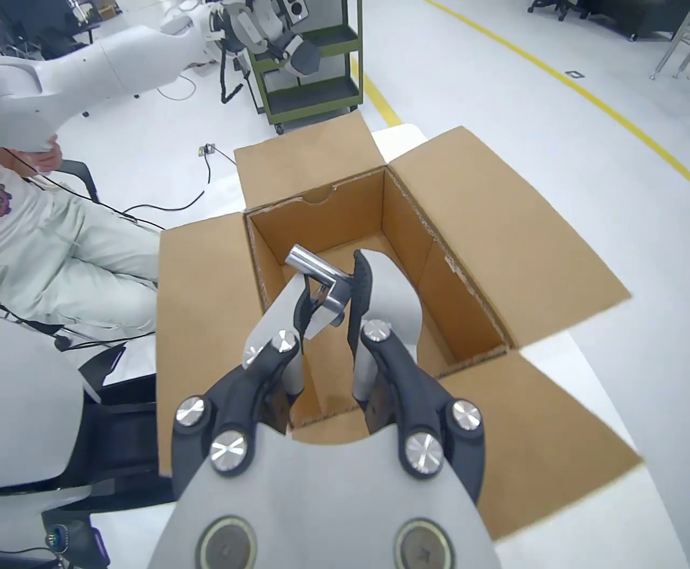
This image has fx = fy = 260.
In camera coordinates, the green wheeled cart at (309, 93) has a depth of 5.3 ft.
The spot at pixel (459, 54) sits 7.1 ft from the camera.
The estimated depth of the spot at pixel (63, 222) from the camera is 2.0 ft.
